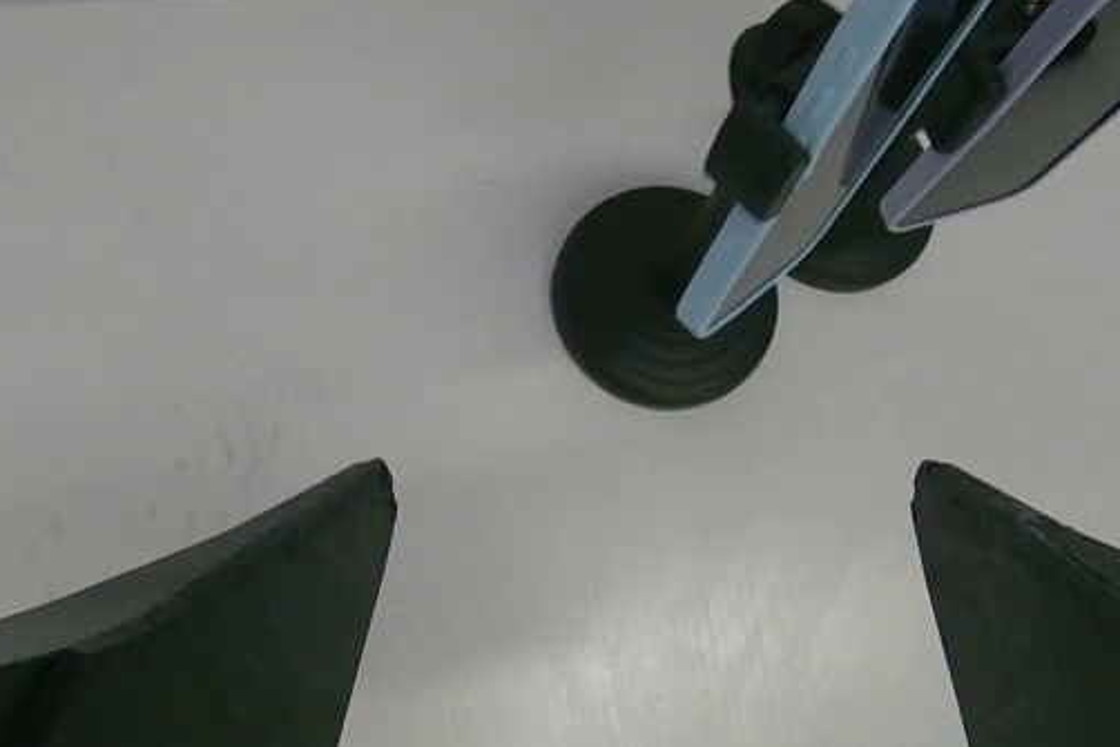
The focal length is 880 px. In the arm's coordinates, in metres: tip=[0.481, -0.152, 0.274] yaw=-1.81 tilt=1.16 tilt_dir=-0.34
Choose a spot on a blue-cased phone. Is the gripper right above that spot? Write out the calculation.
Blue-cased phone: pixel (880, 79)
Spot straight below the gripper: (527, 568)
Error right in the image ≈ 0.060 m
Error up in the image ≈ 0.103 m
Image right, in the arm's axes = (cos(yaw), sin(yaw)) = (cos(-1.81), sin(-1.81)) = (-0.237, -0.972)
Image up, in the arm's axes = (-sin(yaw), cos(yaw)) = (0.972, -0.237)
Move = error right × image right + error up × image up = 0.060 × (-0.237, -0.972) + 0.103 × (0.972, -0.237) = (0.086, -0.083) m
New position = tip + move = (0.481, -0.152) + (0.086, -0.083) = (0.567, -0.235) m
Length of the move = √(0.086² + (-0.083)²) = 0.120 m
Lined up (within 0.02 m)? 0.120 ≥ 0.02, so no
